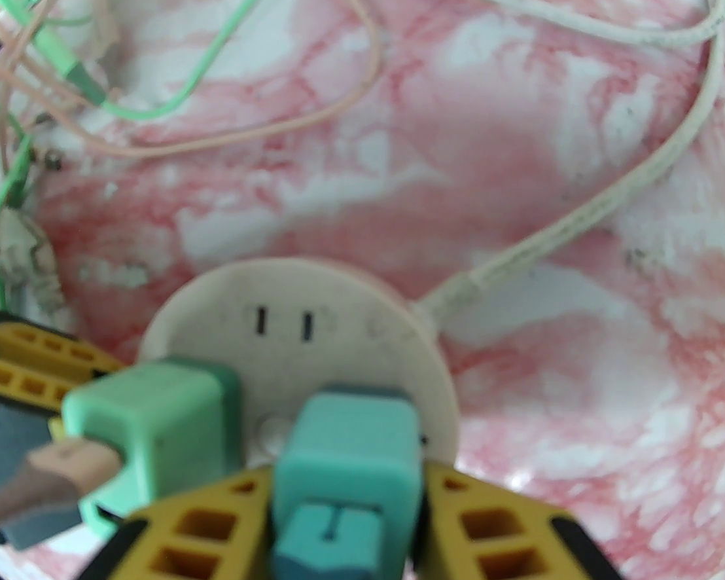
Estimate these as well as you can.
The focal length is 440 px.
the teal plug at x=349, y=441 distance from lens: 7.6 cm.
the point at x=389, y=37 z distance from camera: 13.2 cm.
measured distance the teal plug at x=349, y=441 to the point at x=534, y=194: 9.8 cm.
